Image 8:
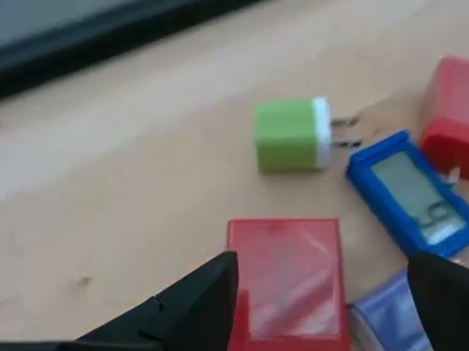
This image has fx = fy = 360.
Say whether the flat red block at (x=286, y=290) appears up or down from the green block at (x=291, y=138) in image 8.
Down.
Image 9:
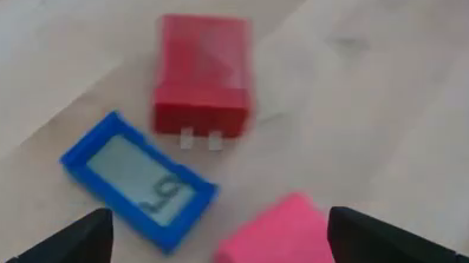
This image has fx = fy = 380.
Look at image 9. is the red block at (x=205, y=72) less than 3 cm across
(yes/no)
No.
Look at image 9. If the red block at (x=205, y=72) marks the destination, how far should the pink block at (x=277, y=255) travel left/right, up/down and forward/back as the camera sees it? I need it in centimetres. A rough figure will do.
2 cm left, 7 cm up and 4 cm forward.
